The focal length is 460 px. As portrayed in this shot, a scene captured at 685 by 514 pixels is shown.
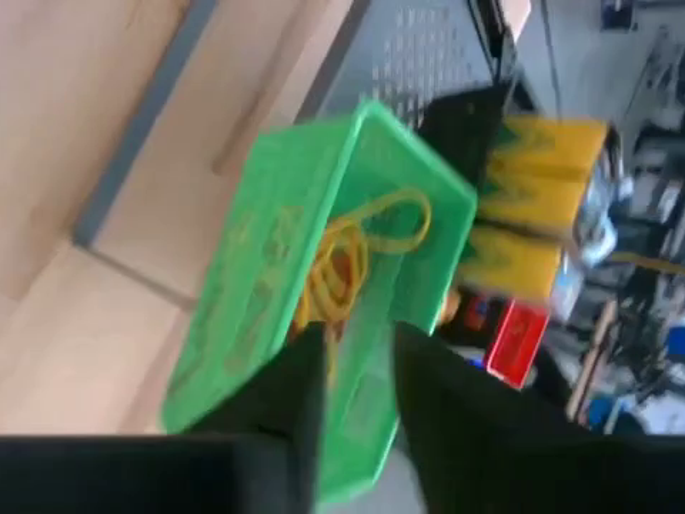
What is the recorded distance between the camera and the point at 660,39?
3.177m

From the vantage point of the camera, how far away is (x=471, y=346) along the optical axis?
14.93 inches

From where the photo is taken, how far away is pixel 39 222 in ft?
0.868

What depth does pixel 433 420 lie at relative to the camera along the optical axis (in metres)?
0.083

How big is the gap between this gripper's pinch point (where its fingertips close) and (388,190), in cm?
16.7

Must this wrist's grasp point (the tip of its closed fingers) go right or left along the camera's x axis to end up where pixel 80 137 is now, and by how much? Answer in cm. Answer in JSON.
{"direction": "left", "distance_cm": 16.4}

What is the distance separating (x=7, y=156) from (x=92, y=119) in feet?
0.169

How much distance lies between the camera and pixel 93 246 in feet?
0.967

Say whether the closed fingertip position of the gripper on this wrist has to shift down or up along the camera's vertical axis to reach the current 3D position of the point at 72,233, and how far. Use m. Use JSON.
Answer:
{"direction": "up", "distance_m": 0.034}

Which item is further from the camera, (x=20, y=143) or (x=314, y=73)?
(x=314, y=73)

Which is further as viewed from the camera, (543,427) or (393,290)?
(393,290)

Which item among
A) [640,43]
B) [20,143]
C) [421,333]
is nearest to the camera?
[421,333]

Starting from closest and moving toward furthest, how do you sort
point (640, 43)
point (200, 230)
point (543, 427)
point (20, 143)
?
1. point (543, 427)
2. point (20, 143)
3. point (200, 230)
4. point (640, 43)

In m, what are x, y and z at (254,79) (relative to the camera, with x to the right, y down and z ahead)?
(-0.069, -0.140, 0.361)

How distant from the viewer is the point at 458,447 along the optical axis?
0.073m

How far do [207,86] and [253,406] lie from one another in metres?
0.313

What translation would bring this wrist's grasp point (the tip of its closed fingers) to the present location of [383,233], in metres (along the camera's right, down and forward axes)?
(0.018, -0.033, 0.168)

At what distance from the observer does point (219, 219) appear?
14.53 inches

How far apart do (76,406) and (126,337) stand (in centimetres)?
5.6

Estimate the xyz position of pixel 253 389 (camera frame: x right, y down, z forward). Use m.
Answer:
(-0.014, 0.020, 0.070)

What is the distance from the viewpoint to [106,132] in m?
0.282

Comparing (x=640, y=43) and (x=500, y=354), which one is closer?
(x=500, y=354)

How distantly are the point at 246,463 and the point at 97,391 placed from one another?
347mm

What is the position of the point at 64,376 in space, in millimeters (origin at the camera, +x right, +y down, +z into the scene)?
(-188, 80, 302)

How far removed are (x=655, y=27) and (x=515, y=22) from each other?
132.09 inches

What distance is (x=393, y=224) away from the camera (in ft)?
0.912

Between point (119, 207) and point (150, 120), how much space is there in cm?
6.2
